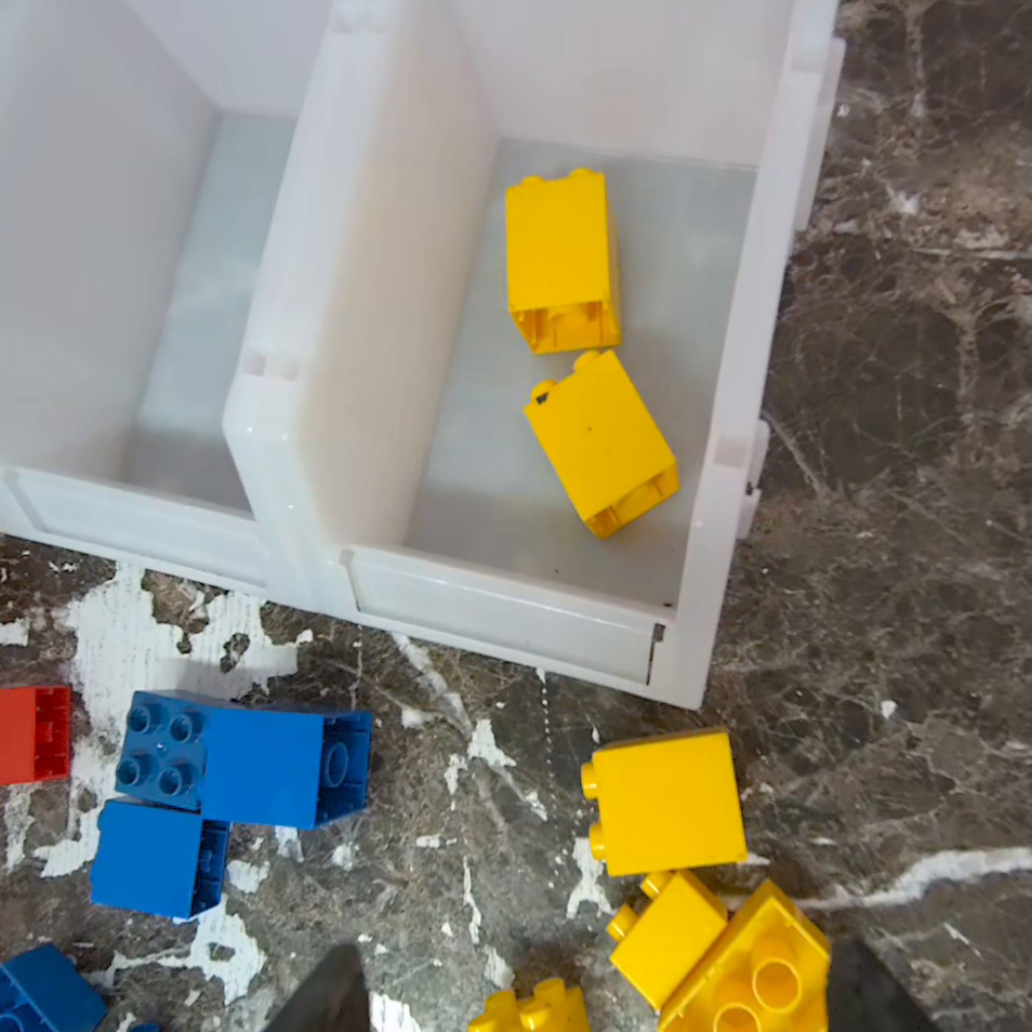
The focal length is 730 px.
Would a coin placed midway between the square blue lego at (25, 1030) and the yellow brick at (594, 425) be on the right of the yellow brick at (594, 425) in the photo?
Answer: No.
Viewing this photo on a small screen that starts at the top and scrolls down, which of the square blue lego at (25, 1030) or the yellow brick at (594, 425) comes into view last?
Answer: The square blue lego.
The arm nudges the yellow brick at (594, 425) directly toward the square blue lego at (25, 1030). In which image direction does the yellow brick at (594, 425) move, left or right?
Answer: Left.
